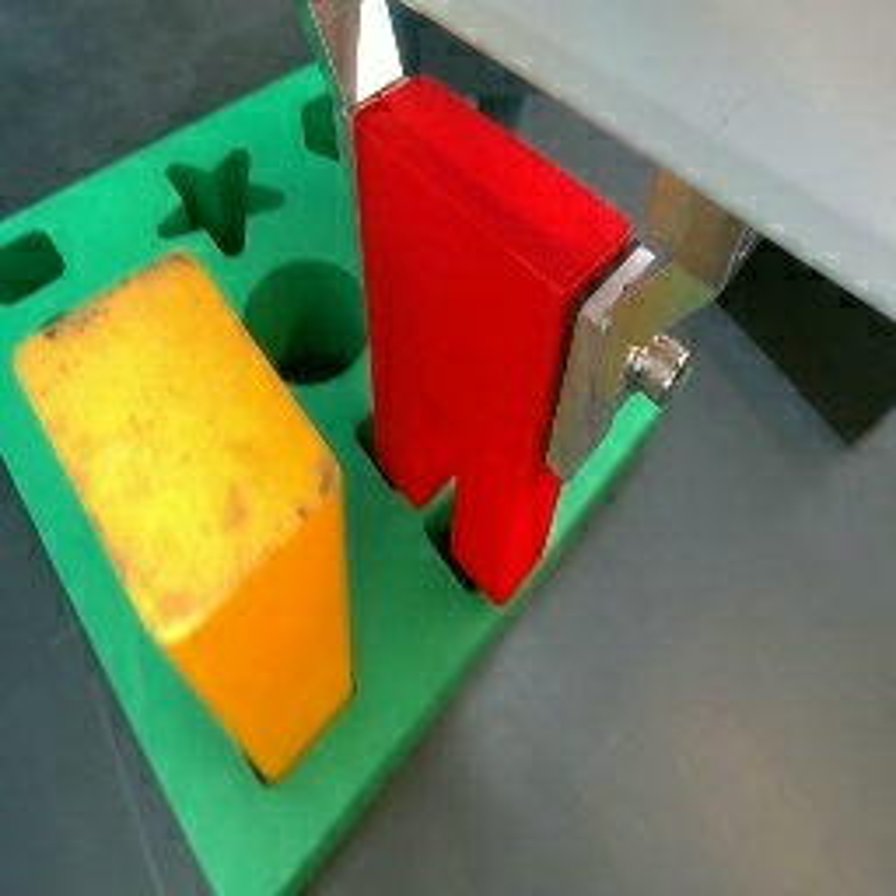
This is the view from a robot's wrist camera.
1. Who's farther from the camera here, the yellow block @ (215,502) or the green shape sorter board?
the green shape sorter board
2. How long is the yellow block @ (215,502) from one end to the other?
about 103 mm
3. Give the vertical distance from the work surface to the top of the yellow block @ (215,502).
about 152 mm
